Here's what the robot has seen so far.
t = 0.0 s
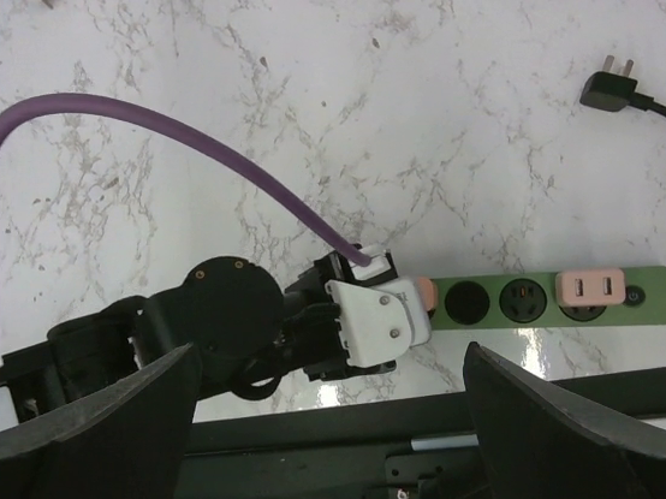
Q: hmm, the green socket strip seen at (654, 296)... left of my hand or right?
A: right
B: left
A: A
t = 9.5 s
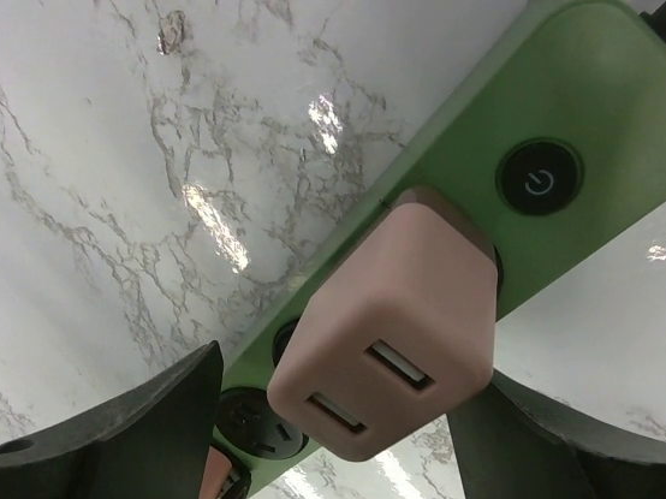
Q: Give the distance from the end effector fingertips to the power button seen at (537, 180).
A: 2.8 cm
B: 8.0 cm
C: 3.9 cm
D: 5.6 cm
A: B
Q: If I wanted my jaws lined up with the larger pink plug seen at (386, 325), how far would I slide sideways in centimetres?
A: 1.0 cm to the right
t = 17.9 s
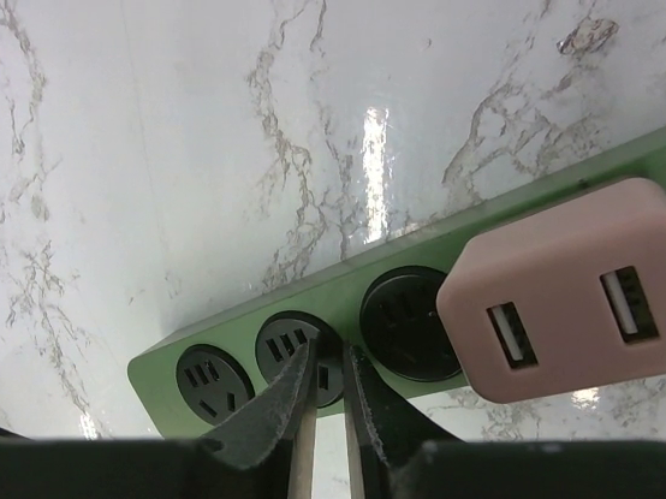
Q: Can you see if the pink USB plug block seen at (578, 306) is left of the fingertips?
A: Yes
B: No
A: B
